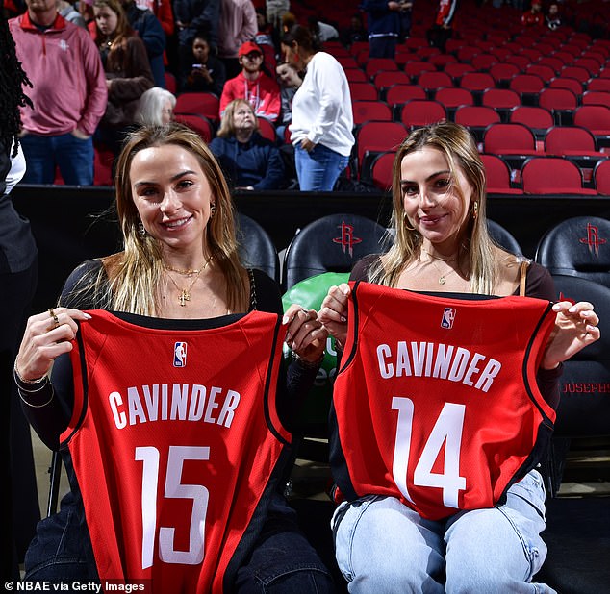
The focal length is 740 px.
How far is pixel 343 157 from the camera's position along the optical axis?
4.77m

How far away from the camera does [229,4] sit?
24.9 ft

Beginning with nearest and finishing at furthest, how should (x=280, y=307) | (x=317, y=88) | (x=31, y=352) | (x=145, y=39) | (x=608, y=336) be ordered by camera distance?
1. (x=31, y=352)
2. (x=280, y=307)
3. (x=608, y=336)
4. (x=317, y=88)
5. (x=145, y=39)

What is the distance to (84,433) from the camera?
1.72 m

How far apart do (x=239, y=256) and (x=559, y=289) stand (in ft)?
3.77

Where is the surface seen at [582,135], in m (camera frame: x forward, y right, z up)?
(6.99, 2.62, 1.53)

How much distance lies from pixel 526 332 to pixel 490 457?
1.07 ft

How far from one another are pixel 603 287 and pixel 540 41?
11997 mm

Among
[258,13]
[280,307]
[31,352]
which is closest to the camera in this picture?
[31,352]

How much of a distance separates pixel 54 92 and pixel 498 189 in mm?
3058

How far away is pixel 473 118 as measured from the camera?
25.0 feet

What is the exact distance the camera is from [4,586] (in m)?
2.06

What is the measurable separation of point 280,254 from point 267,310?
1.77 metres

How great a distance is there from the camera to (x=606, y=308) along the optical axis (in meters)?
2.55

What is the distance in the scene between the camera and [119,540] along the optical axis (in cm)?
171

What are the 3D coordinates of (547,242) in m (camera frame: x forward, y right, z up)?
(3.12, 1.02, 0.23)

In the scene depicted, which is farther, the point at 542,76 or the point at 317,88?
the point at 542,76

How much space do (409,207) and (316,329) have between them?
0.48m

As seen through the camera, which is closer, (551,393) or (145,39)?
(551,393)

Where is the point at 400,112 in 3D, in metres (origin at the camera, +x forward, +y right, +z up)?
(7.72, 1.00, 1.92)

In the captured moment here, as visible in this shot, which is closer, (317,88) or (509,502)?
(509,502)

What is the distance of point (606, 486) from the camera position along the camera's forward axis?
301 centimetres

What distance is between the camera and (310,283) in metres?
2.49
